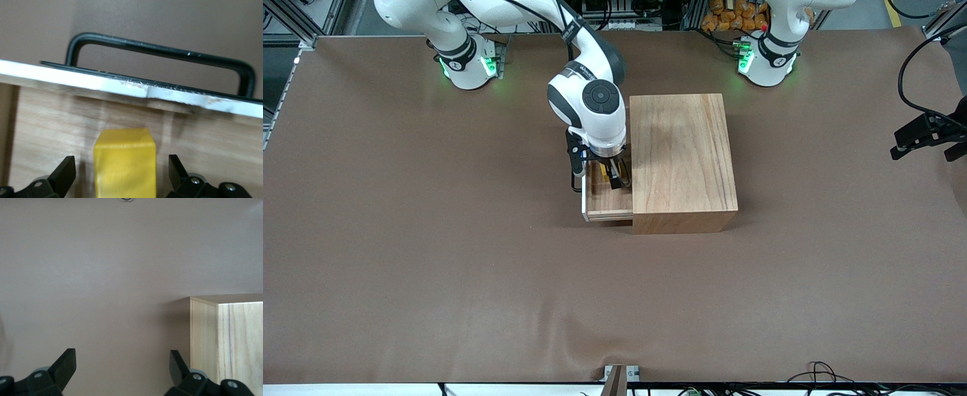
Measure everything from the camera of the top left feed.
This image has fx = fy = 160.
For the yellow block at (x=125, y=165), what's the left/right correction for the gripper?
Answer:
right: 5mm
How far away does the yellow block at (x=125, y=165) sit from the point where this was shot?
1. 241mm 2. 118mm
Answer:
2.
